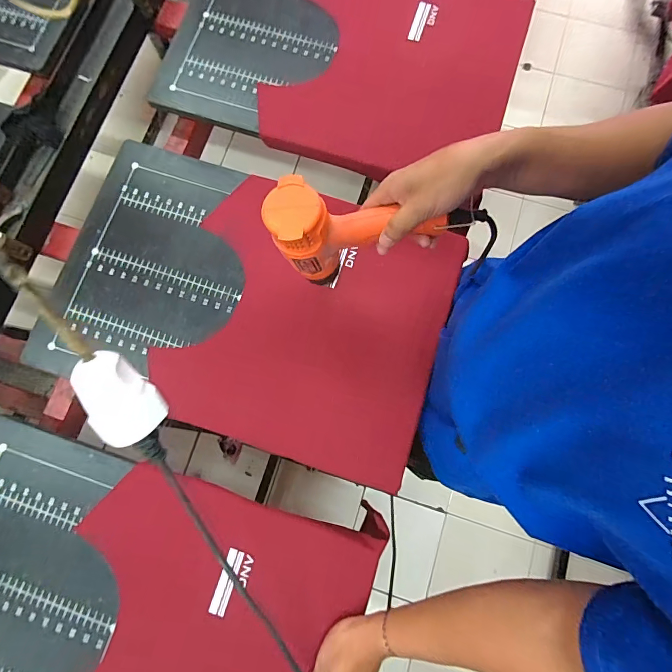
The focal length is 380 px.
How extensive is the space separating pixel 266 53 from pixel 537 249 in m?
0.611

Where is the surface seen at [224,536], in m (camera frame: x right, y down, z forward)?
(-0.155, 0.275, 0.538)

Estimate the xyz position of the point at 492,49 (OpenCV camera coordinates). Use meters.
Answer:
(0.290, -0.533, 0.690)

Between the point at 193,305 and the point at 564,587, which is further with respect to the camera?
the point at 193,305

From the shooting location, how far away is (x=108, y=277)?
0.602 metres

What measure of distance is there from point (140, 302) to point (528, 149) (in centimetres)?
55.4

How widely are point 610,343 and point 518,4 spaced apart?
2.569 ft

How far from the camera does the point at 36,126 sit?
0.613 m

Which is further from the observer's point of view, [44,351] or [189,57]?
[189,57]

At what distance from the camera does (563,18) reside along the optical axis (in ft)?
5.550

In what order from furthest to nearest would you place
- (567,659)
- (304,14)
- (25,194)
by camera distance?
(304,14) → (25,194) → (567,659)

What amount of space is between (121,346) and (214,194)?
28.4cm

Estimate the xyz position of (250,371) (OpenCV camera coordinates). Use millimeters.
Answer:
(-131, 53, 581)

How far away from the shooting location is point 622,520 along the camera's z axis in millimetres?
249

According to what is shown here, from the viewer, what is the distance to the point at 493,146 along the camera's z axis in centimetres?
33.1

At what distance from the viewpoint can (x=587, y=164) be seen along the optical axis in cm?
35.3

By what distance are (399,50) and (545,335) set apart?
2.080ft

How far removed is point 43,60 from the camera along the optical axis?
27.17 inches

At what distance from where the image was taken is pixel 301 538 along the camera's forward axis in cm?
54.5

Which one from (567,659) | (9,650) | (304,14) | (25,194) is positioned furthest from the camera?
(304,14)

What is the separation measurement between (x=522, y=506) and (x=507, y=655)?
0.132 metres

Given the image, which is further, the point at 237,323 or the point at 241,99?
the point at 241,99

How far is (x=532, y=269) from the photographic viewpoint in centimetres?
35.9
